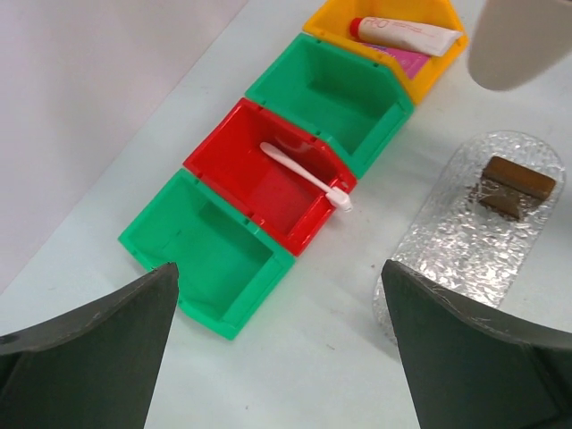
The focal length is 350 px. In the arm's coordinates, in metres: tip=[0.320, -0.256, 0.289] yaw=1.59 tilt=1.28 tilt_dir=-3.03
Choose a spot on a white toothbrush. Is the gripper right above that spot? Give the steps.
White toothbrush: at (303, 172)
Going straight down, the gripper lands at: (357, 320)
Offset right in the image ≈ -0.048 m
Offset up in the image ≈ 0.176 m
Image right, in the arm's axes = (cos(yaw), sin(yaw)) = (cos(1.59), sin(1.59)) = (-0.019, 1.000)
Image up, in the arm's axes = (-sin(yaw), cos(yaw)) = (-1.000, -0.019)
Move = offset right × image right + offset up × image up = -0.048 × (-0.019, 1.000) + 0.176 × (-1.000, -0.019) = (-0.175, -0.051) m
Goal = tip + move = (0.320, -0.256) + (-0.175, -0.051) = (0.145, -0.307) m
Distance to move = √((-0.175)² + (-0.051)²) = 0.182 m
Lined up (within 0.02 m)? 0.182 ≥ 0.02, so no
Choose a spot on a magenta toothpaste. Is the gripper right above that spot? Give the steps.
Magenta toothpaste: at (411, 62)
Going straight down, the gripper lands at: (357, 320)
Offset right in the image ≈ 0.099 m
Offset up in the image ≈ 0.307 m
Image right, in the arm's axes = (cos(yaw), sin(yaw)) = (cos(1.59), sin(1.59)) = (-0.019, 1.000)
Image up, in the arm's axes = (-sin(yaw), cos(yaw)) = (-1.000, -0.019)
Move = offset right × image right + offset up × image up = 0.099 × (-0.019, 1.000) + 0.307 × (-1.000, -0.019) = (-0.309, 0.093) m
Goal = tip + move = (0.320, -0.256) + (-0.309, 0.093) = (0.011, -0.163) m
Distance to move = √((-0.309)² + 0.093²) = 0.323 m
Lined up (within 0.02 m)? 0.323 ≥ 0.02, so no
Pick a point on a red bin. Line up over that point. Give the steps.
Red bin: at (255, 174)
Going straight down, the gripper lands at: (357, 320)
Offset right in the image ≈ -0.127 m
Offset up in the image ≈ 0.204 m
Image right, in the arm's axes = (cos(yaw), sin(yaw)) = (cos(1.59), sin(1.59)) = (-0.019, 1.000)
Image up, in the arm's axes = (-sin(yaw), cos(yaw)) = (-1.000, -0.019)
Move = offset right × image right + offset up × image up = -0.127 × (-0.019, 1.000) + 0.204 × (-1.000, -0.019) = (-0.202, -0.131) m
Goal = tip + move = (0.320, -0.256) + (-0.202, -0.131) = (0.118, -0.387) m
Distance to move = √((-0.202)² + (-0.131)²) = 0.241 m
Lined up already (within 0.02 m)? 0.241 ≥ 0.02, so no
